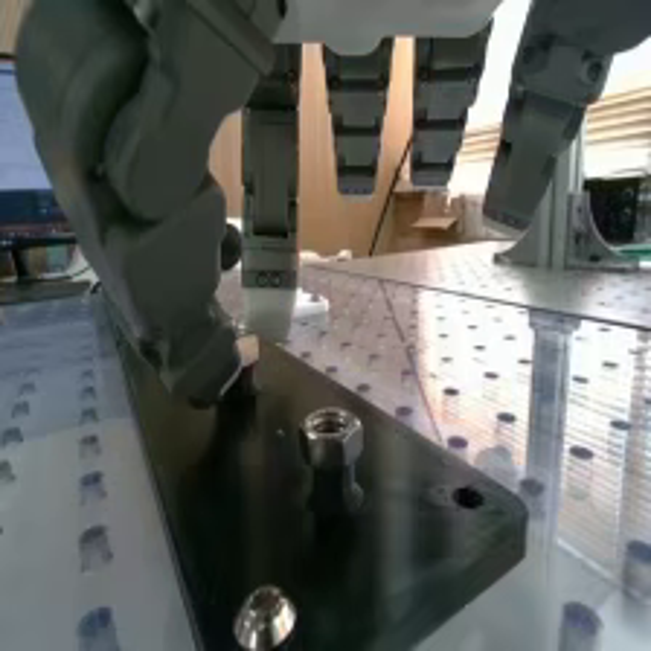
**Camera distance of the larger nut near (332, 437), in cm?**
8.3 centimetres.

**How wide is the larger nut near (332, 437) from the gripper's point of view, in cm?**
1.3 centimetres.

